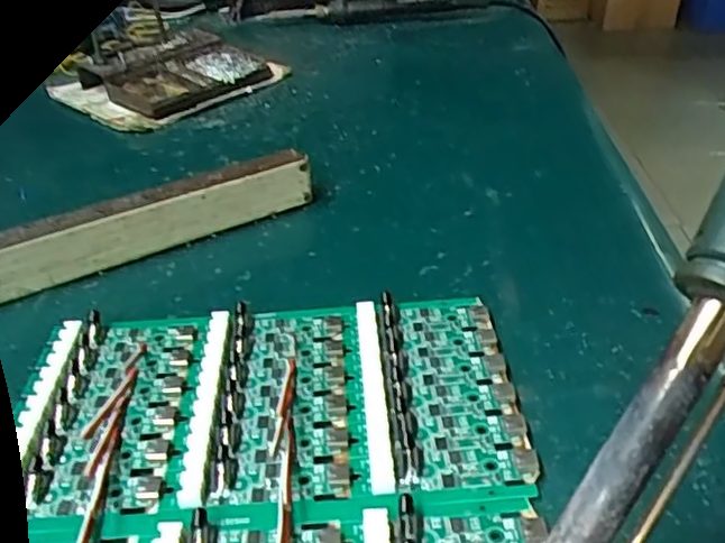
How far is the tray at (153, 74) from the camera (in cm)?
55.1
